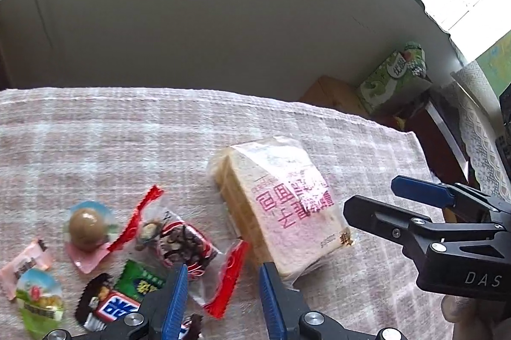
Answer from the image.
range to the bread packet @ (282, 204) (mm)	171
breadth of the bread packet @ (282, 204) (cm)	8.2
